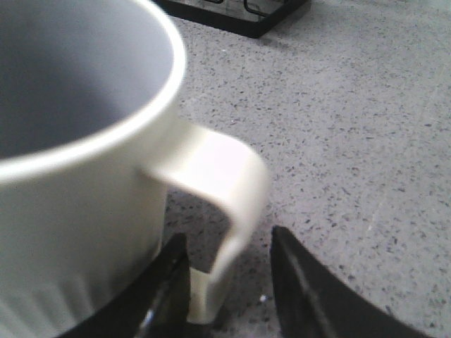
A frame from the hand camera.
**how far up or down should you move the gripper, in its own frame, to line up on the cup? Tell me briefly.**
Estimate: 2.1 inches up.

